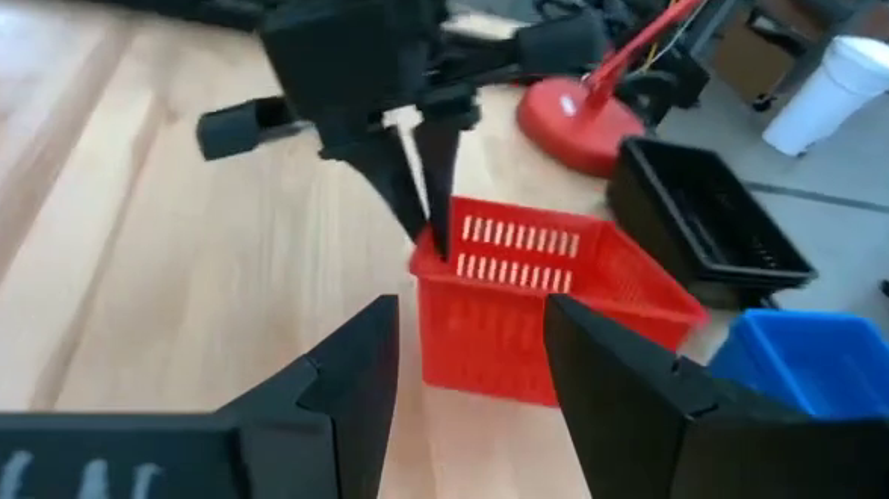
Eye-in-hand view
Along the image's vertical axis, the black basket at (x=665, y=197) is displaced from the blue basket at (x=812, y=357) in this direction: up.
With respect to the blue basket at (x=812, y=357), the red basket at (x=531, y=251) is positioned to the left in the frame.
To place the red basket at (x=531, y=251) at the black basket at (x=665, y=197), the robot would have to move it horizontally to the right in the image.
Toward the blue basket at (x=812, y=357), the red basket at (x=531, y=251) must move in the image in this vertical direction: down.
